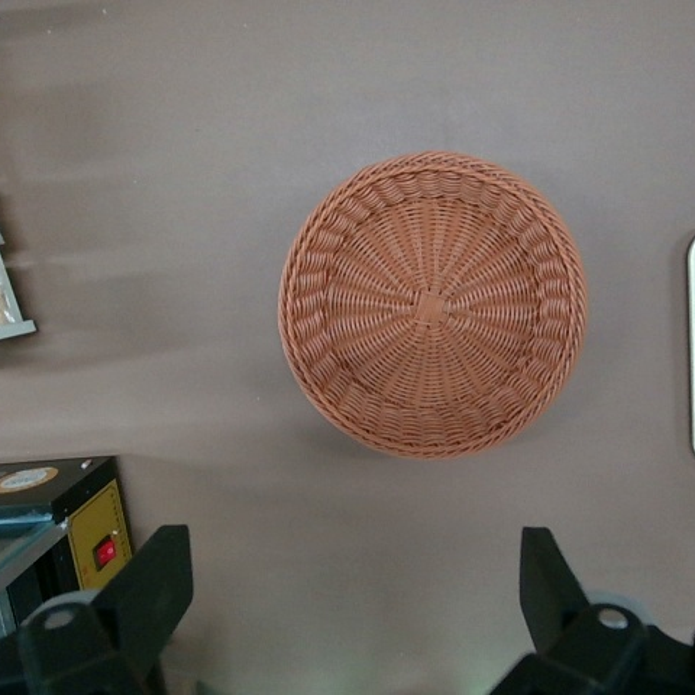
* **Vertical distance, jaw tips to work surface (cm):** 43.8
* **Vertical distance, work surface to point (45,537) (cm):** 13.9
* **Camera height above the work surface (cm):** 58.7
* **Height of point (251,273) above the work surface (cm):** 0.0
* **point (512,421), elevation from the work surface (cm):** 5.1
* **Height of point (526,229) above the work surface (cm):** 3.2
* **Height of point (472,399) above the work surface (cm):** 1.9
